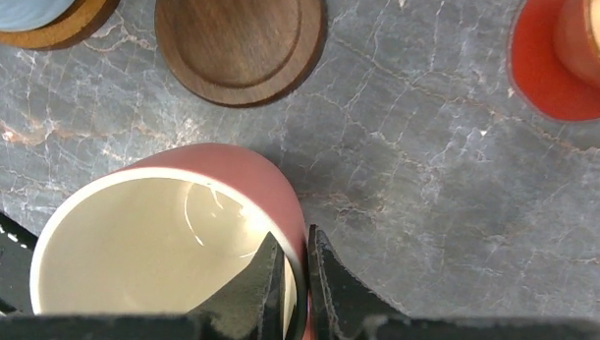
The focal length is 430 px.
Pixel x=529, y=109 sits 0.219 meters from the camera.
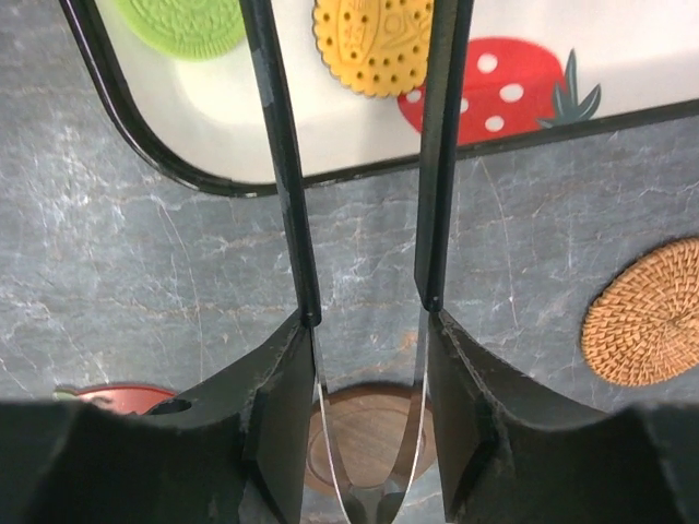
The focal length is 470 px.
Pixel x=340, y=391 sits 0.253 meters from the camera.
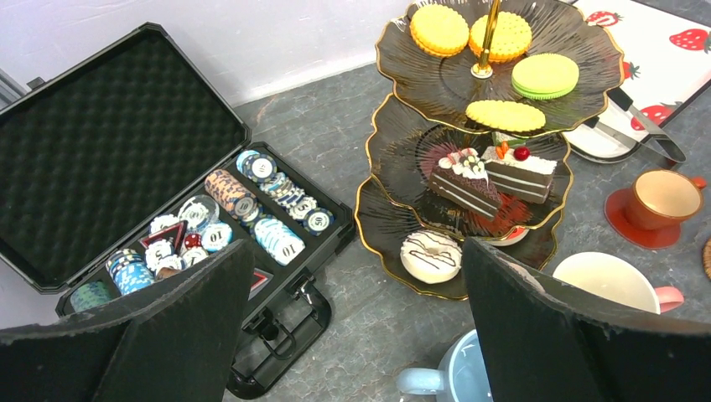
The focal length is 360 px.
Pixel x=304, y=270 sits 0.418 meters from the camera.
